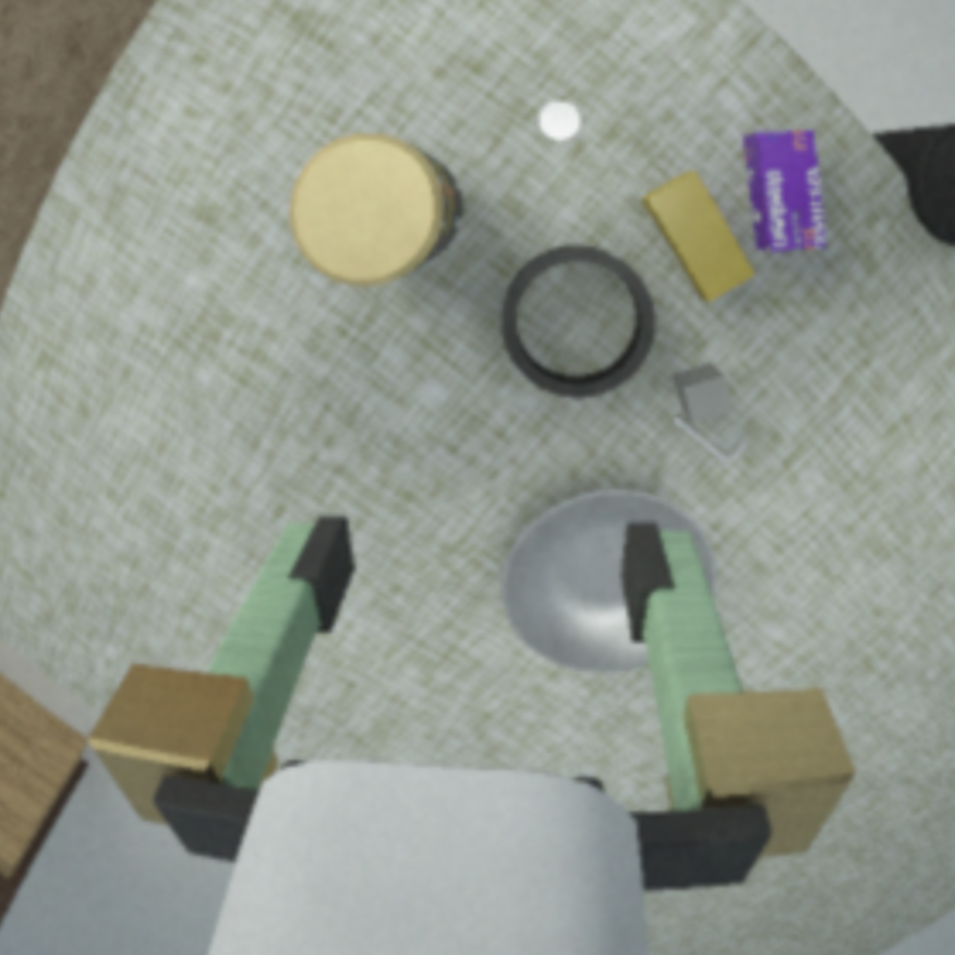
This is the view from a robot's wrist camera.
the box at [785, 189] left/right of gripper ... right
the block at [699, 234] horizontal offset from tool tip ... 10.8 cm right
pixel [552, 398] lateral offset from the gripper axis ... 2.2 cm right
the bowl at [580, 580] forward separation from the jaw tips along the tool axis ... 26.1 cm
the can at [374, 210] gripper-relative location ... 6.2 cm left, 6.2 cm up, 17.5 cm forward
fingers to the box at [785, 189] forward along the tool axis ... 26.2 cm
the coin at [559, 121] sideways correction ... 2.5 cm right
